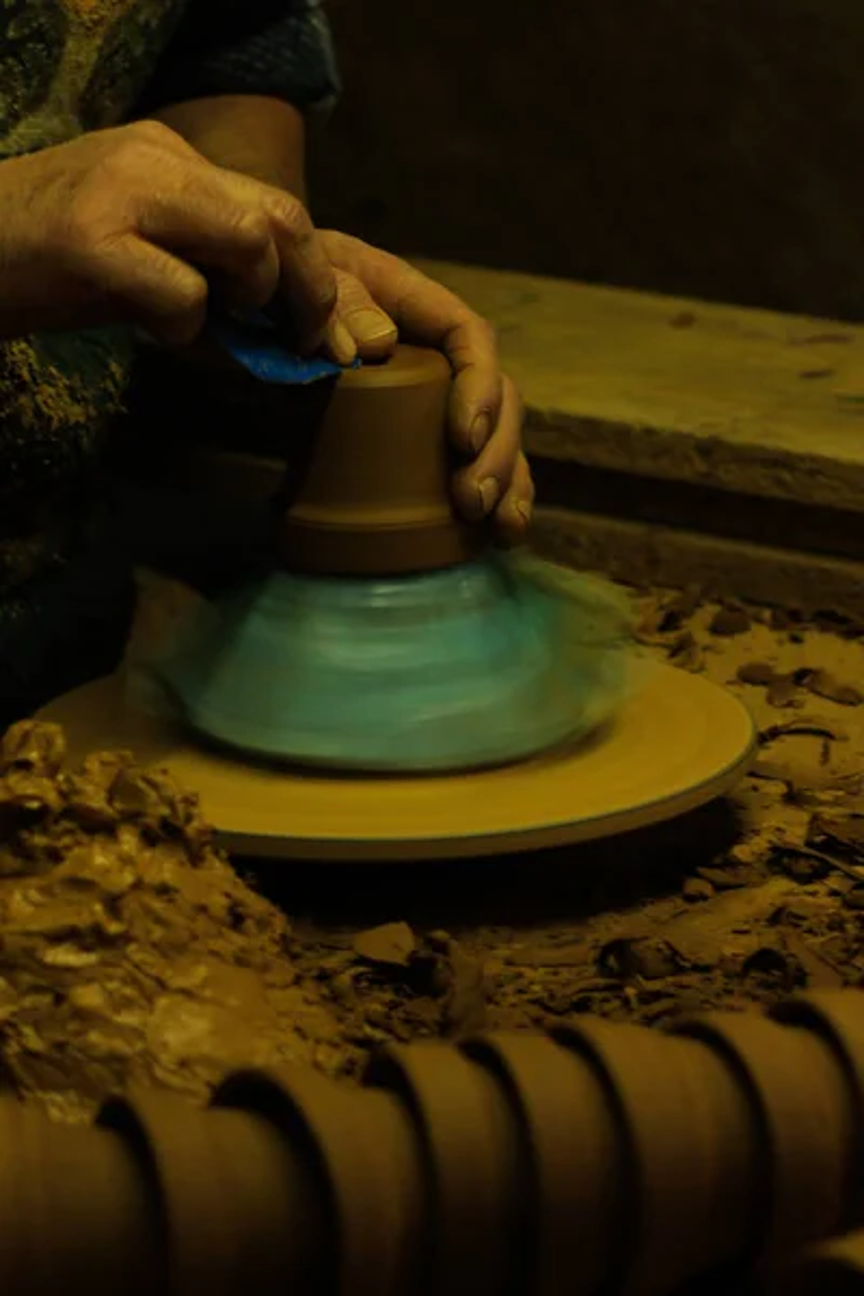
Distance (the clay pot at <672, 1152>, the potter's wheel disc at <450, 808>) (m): 0.35
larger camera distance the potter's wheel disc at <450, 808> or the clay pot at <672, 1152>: potter's wheel disc
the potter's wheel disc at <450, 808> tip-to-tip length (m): 0.28
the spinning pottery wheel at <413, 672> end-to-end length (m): 0.30
